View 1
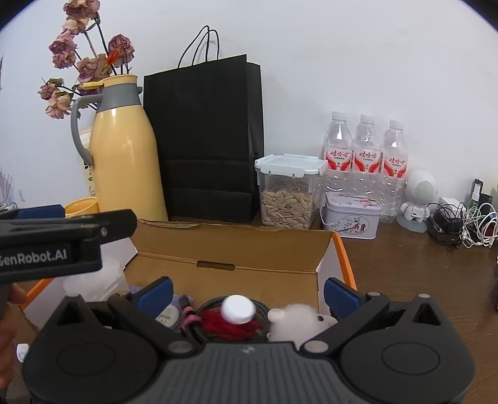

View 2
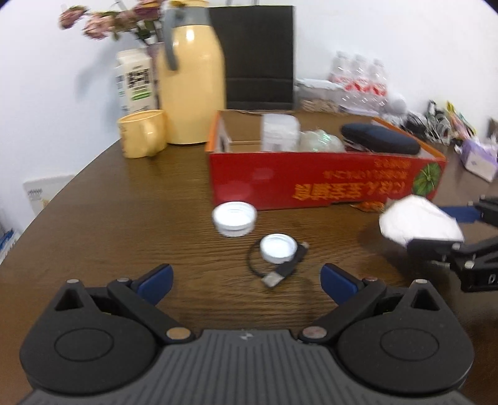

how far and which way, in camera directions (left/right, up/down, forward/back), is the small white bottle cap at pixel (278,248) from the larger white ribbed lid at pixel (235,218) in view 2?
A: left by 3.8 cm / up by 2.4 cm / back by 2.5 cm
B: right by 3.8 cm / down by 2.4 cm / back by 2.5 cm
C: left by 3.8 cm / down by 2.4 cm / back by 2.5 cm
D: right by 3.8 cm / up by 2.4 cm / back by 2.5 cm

B: right by 3.8 cm / down by 2.4 cm / back by 2.5 cm

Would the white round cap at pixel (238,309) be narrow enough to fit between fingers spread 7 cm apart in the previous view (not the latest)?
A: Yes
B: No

A: Yes

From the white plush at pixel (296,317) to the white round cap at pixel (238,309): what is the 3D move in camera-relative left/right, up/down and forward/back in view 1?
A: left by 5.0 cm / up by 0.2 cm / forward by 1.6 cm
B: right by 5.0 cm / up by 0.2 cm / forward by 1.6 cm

A: left by 5.0 cm / up by 0.2 cm / forward by 1.6 cm

